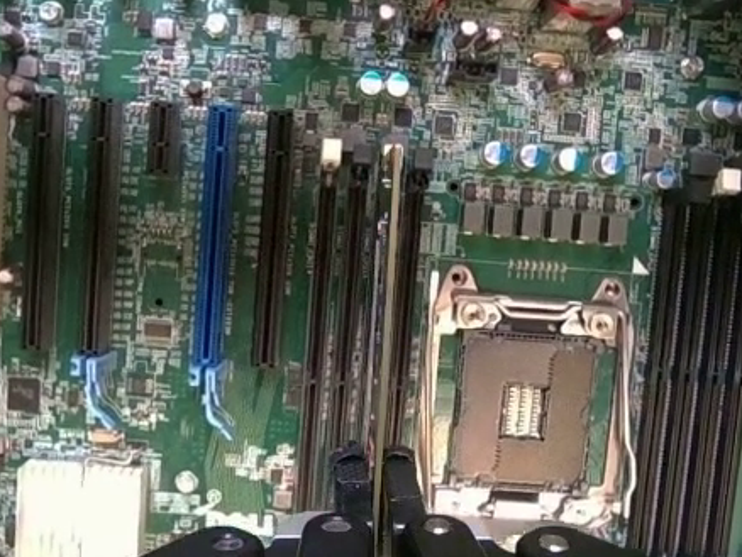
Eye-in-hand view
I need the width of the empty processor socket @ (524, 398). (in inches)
1.9
